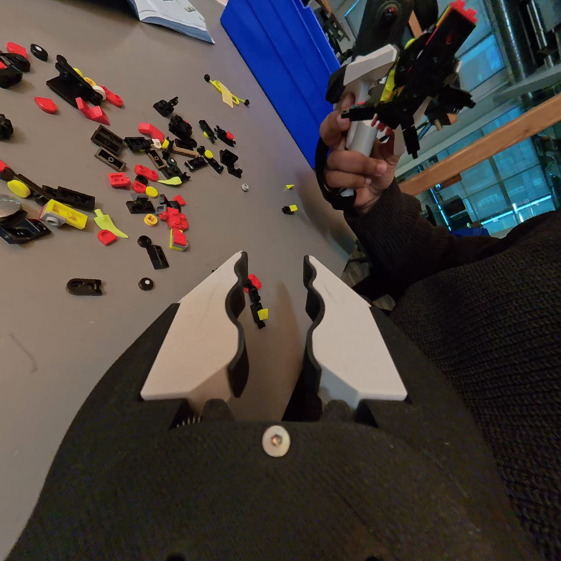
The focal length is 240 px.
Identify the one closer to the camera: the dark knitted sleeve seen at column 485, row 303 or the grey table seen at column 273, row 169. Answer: It's the dark knitted sleeve.
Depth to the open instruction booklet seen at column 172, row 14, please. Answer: Estimated at 26.3 centimeters.
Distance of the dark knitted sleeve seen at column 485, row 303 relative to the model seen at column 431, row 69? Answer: Estimated: 18.1 centimeters.
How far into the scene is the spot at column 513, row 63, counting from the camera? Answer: 406.2 centimeters.
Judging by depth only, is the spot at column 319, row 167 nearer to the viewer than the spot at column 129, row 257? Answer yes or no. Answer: No.
